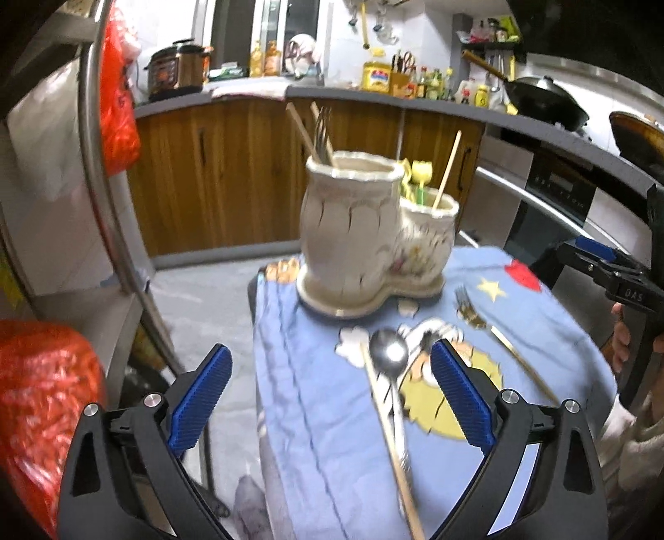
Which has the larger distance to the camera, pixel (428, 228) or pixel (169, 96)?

pixel (169, 96)

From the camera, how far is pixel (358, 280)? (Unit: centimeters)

23.0

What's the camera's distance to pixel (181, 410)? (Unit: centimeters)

6.1

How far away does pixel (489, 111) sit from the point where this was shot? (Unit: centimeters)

49.3

